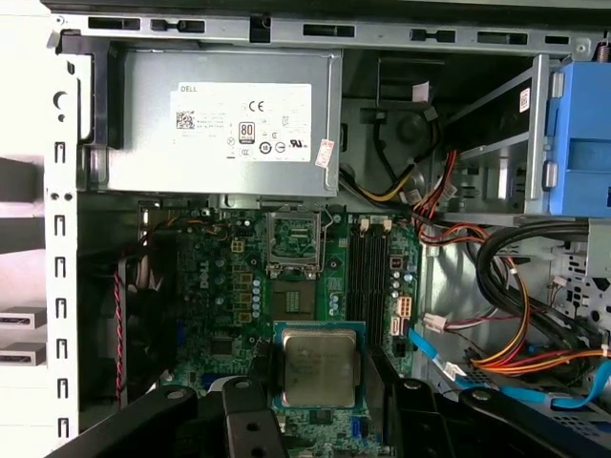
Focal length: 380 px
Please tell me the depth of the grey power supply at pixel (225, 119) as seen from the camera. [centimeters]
20.9
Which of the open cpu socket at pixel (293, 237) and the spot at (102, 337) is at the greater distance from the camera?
open cpu socket at pixel (293, 237)
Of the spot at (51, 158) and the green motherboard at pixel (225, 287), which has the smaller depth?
spot at (51, 158)
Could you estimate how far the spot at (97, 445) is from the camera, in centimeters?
7.9
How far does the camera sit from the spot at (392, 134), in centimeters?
35.9
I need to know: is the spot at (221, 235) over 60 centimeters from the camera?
no
